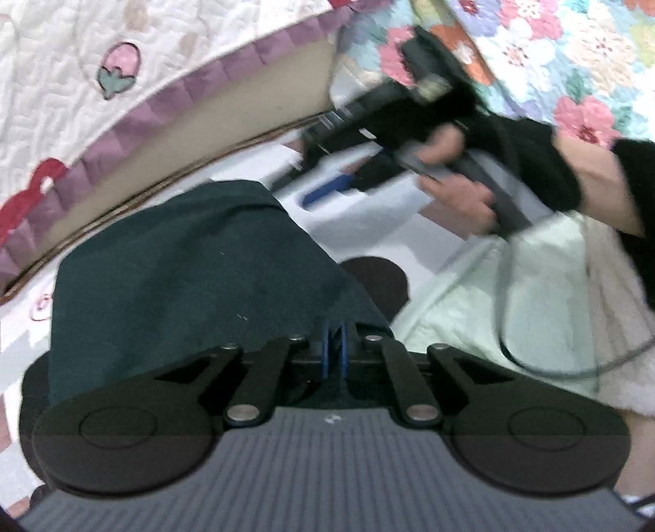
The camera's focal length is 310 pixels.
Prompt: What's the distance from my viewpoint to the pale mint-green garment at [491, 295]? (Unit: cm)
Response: around 26.3 centimetres

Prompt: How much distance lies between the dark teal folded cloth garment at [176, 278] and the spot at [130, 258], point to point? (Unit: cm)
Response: around 5.0 centimetres

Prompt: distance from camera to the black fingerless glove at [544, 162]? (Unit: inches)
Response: around 6.9 inches

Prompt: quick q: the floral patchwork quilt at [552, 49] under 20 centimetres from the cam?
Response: no

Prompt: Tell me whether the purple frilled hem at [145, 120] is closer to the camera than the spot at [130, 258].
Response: no

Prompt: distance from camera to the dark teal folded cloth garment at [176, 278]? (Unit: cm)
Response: around 20.5 centimetres

